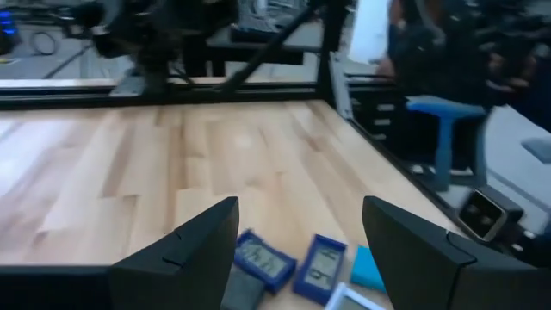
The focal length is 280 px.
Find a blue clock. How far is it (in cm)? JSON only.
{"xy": [264, 263], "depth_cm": 25.4}
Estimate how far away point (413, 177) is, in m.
0.399
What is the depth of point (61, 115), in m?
0.495
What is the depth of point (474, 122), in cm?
98.0
